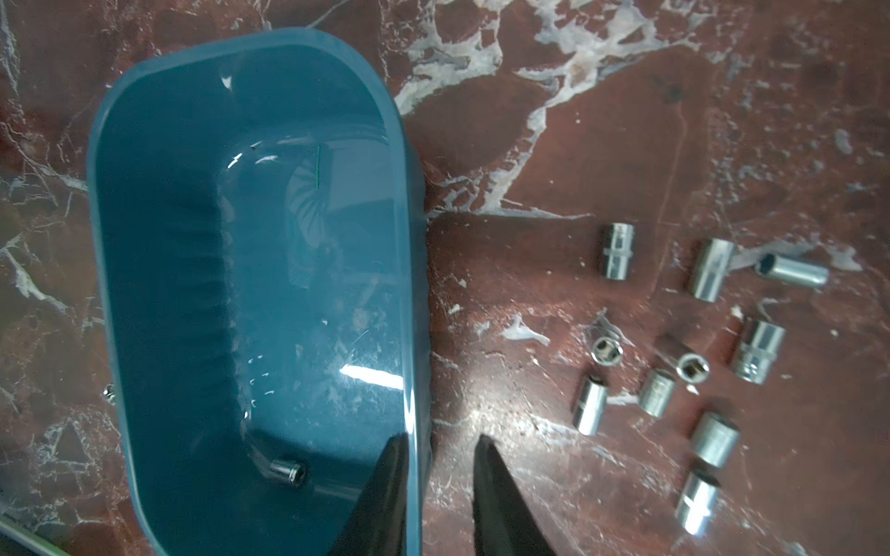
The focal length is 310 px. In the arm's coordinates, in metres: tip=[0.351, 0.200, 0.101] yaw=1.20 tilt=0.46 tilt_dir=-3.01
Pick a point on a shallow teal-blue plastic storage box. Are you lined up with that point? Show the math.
Shallow teal-blue plastic storage box: at (255, 174)
Where the gripper would land: (475, 357)
Error right in the image ≈ -0.141 m
Error up in the image ≈ 0.102 m
Image right, in the arm's axes = (cos(yaw), sin(yaw)) = (cos(1.20), sin(1.20)) = (0.362, 0.932)
Image up, in the arm's axes = (-sin(yaw), cos(yaw)) = (-0.932, 0.362)
Move = error right · image right + error up · image up = -0.141 · (0.362, 0.932) + 0.102 · (-0.932, 0.362) = (-0.146, -0.094) m
Goal = tip + move = (0.351, 0.200) + (-0.146, -0.094) = (0.205, 0.106) m
Distance to move = √((-0.146)² + (-0.094)²) = 0.174 m
Lined up (within 0.02 m)? 0.174 ≥ 0.02, so no
